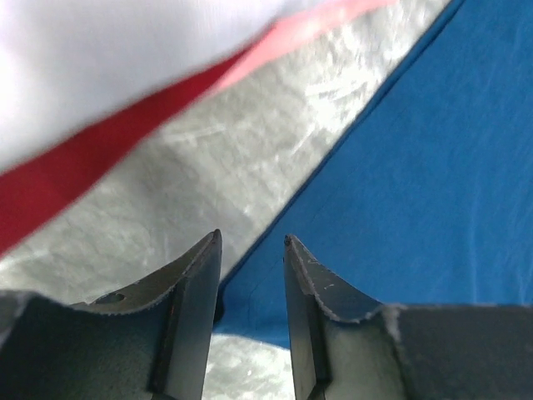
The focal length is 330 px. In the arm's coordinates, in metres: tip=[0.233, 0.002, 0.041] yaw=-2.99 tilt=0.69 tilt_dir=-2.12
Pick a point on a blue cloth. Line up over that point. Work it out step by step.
Blue cloth: pixel (417, 207)
Going straight down, the gripper lands at: (225, 214)
Gap right in the image ≈ 0.152 m
Gap up in the image ≈ -0.022 m, ignoring height (the point only appears above the landing spot because of the viewpoint)
Image right, in the arm's axes = (cos(yaw), sin(yaw)) = (cos(-2.99), sin(-2.99)) = (-0.989, -0.151)
Image up, in the arm's axes = (-sin(yaw), cos(yaw)) = (0.151, -0.989)
Move = gap right × image right + gap up × image up = 0.152 × (-0.989, -0.151) + (-0.022) × (0.151, -0.989) = (-0.154, -0.001) m
Target = tip + move = (0.233, 0.002) + (-0.154, -0.001) = (0.079, 0.001) m
Distance to move = √((-0.154)² + (-0.001)²) = 0.154 m
Already lined up (within 0.02 m)? 0.154 ≥ 0.02, so no
